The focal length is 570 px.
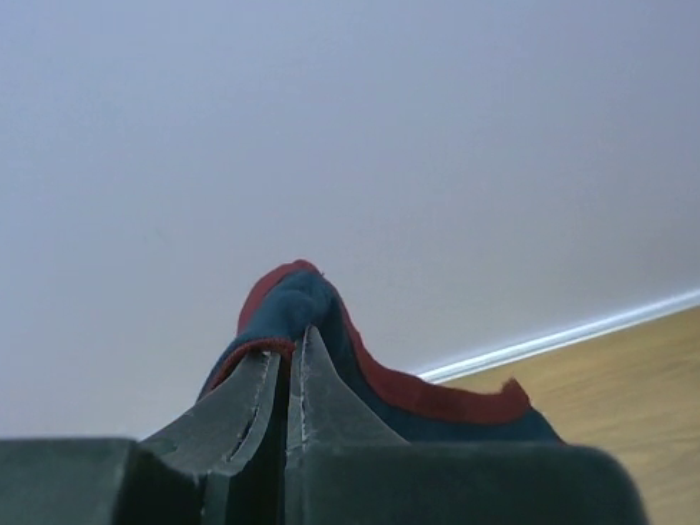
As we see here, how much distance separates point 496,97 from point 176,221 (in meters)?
0.258

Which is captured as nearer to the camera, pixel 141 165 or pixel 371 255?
pixel 141 165

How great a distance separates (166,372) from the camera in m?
0.594

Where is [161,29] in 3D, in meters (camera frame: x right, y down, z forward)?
(-0.116, -0.143, 0.339)

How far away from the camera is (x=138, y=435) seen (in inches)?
26.92

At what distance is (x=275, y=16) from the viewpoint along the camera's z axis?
1.132ft

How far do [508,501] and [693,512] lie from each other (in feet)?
1.939

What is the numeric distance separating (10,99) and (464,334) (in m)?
0.478

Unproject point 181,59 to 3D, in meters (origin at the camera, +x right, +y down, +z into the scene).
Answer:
(-0.108, -0.129, 0.354)

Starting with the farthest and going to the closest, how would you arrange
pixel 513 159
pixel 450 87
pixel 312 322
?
pixel 513 159, pixel 450 87, pixel 312 322

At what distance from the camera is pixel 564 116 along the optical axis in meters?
0.429

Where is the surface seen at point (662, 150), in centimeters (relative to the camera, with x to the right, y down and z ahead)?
(25.0, -8.9, 46.9)

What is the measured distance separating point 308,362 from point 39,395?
0.590 meters

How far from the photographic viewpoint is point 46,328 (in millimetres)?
512

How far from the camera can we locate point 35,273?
461mm

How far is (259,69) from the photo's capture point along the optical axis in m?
0.367

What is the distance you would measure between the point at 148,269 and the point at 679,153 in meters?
0.451

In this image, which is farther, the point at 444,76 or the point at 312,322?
the point at 444,76

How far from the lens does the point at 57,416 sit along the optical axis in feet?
2.048

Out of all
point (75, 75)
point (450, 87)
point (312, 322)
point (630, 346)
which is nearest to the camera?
point (312, 322)

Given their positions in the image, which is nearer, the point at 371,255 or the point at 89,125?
the point at 89,125

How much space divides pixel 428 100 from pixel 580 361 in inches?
14.51

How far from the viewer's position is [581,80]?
0.407 m
